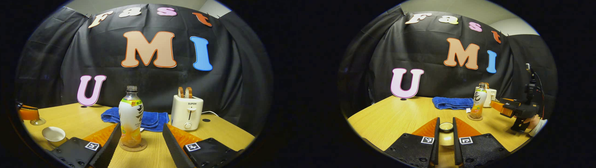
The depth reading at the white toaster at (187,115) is three hundred forty-five millimetres.
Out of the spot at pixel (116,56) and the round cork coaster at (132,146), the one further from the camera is the spot at pixel (116,56).
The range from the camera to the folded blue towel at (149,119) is four hundred twenty-nine millimetres.
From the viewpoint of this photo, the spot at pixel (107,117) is four hundred seven millimetres away.
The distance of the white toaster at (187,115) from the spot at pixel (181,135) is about two hundred ninety-two millimetres.
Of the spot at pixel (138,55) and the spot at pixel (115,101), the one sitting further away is the spot at pixel (115,101).
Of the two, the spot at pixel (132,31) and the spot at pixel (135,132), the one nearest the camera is the spot at pixel (135,132).
